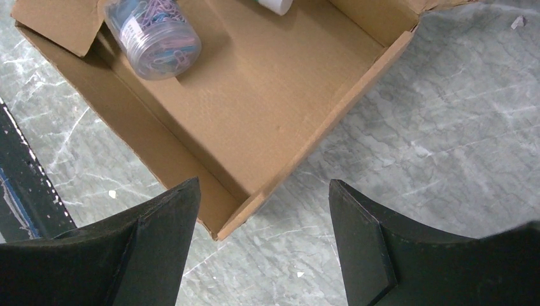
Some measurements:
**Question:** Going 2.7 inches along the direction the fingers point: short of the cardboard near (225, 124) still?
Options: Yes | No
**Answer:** Yes

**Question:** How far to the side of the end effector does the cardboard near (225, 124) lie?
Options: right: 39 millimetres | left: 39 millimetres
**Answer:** left: 39 millimetres

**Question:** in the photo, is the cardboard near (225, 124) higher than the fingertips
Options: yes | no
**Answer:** yes

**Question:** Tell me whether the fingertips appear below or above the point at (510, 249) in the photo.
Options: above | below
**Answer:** above

